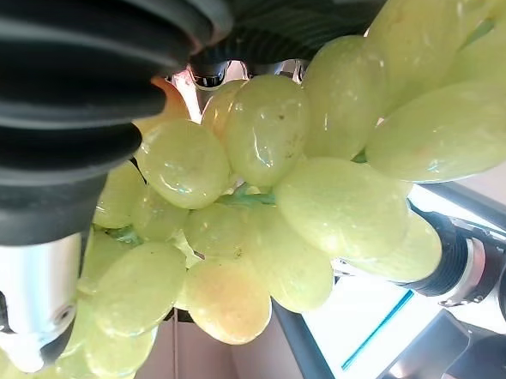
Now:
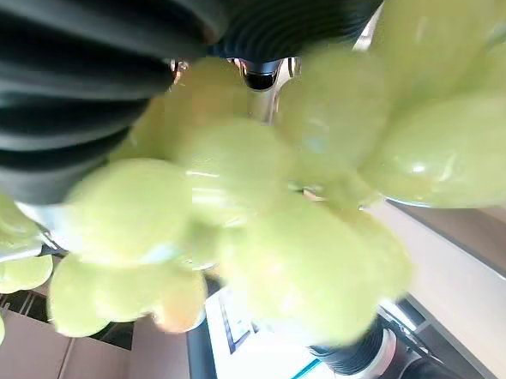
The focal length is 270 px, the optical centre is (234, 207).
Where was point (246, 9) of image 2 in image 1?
on the gripper
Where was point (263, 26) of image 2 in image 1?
on the gripper
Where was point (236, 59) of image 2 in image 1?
on the gripper
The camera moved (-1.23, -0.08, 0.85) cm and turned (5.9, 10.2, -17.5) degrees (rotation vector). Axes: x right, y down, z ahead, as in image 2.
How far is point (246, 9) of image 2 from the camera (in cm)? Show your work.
Match in image 1: it moves with the camera, so can't triangulate
Depth by eye ≈ 6.5 cm
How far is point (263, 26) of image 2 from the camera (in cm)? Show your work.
Match in image 1: it moves with the camera, so can't triangulate
Depth by eye ≈ 7.0 cm
